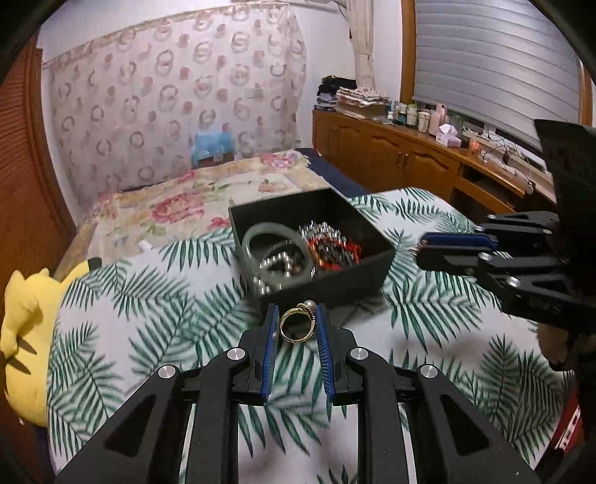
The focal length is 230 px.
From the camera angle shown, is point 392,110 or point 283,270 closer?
point 283,270

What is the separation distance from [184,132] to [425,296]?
202.8cm

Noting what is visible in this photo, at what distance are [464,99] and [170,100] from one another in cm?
221.5

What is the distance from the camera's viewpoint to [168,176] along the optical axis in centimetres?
170.4

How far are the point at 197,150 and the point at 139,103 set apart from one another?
704 millimetres

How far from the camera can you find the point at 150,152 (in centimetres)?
149.4

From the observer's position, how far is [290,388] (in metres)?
0.16

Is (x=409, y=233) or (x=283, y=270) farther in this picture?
(x=409, y=233)

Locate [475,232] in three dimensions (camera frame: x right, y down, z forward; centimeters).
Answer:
(12.9, -1.5, 12.9)

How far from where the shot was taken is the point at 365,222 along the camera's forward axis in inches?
8.93

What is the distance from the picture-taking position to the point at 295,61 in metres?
1.51

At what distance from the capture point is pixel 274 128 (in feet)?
6.09

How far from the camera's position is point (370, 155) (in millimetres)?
1517

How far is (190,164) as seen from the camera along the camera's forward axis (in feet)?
5.74

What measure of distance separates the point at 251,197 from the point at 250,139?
118.2 cm

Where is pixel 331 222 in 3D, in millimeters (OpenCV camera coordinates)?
(43, -39, 288)

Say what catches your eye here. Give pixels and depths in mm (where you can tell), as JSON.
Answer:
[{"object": "yellow plush toy", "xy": [26, 335]}, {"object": "black box", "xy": [337, 283], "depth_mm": 183}, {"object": "red-and-silver bracelet", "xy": [335, 250]}, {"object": "pearl ring", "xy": [297, 324]}, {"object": "pale green bangle", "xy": [274, 242]}, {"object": "palm-leaf cloth", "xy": [149, 320], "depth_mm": 193}]
